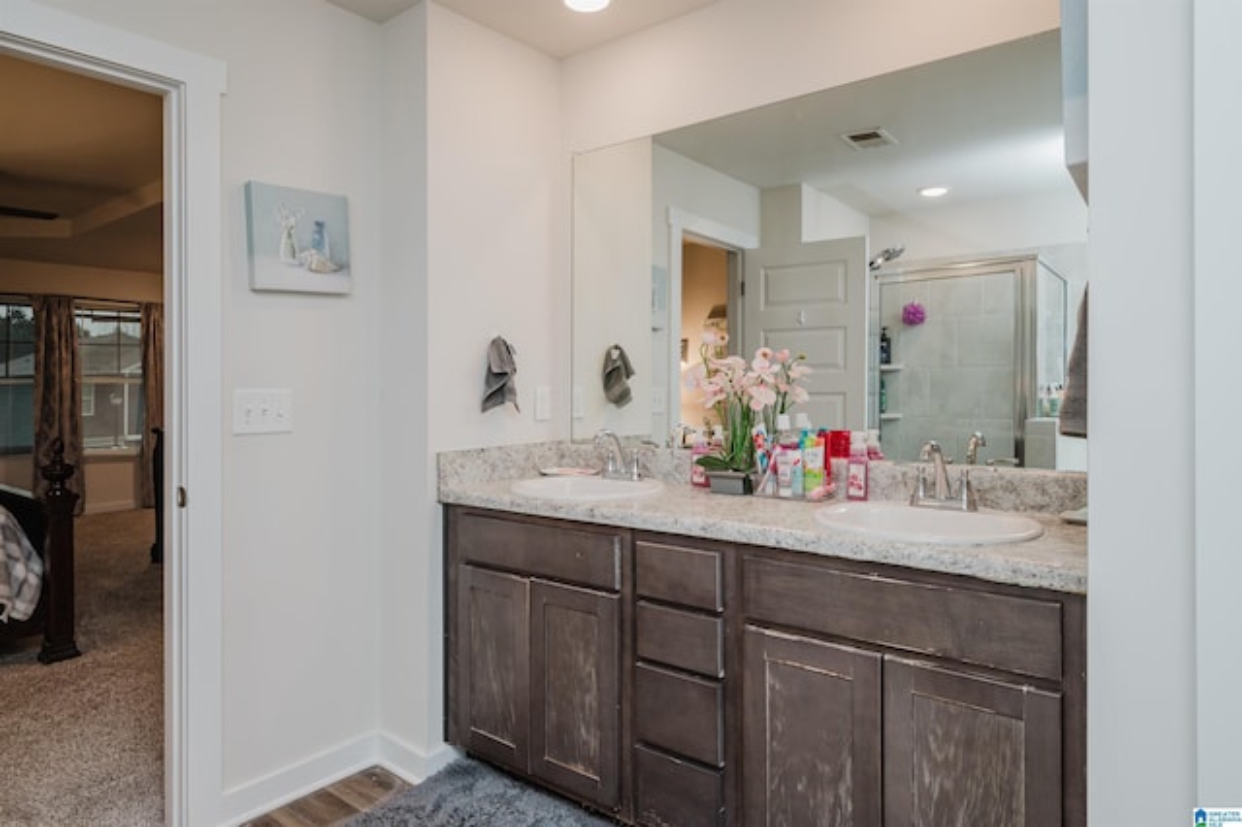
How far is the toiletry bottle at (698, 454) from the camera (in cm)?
239.3
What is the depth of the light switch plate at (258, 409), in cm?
217.4
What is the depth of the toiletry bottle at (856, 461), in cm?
209.8
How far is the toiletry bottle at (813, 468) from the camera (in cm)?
210.9
